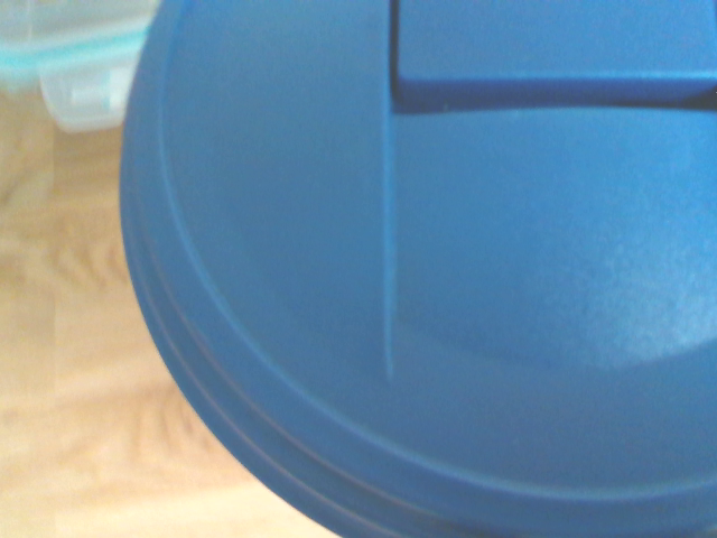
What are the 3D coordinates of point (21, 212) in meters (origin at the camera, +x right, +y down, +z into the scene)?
(-0.160, -0.024, 0.325)

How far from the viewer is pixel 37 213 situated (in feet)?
1.064

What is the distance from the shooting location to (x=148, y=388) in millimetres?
295

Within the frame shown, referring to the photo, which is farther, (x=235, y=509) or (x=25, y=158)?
(x=25, y=158)

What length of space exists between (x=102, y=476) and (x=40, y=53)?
0.583ft

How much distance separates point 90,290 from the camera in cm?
31.1

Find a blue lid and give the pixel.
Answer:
(448,279)

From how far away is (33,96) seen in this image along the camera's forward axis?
1.139 feet

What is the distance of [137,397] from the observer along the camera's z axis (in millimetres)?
294

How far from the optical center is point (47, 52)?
0.286 metres

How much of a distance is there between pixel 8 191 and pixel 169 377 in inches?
4.89

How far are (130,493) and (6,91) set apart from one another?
212 millimetres

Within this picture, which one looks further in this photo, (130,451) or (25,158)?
(25,158)

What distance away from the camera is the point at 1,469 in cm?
28.5

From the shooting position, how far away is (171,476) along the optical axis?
283 millimetres

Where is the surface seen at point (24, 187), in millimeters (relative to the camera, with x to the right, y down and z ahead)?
(-161, -36, 329)

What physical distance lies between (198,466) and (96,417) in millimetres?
49
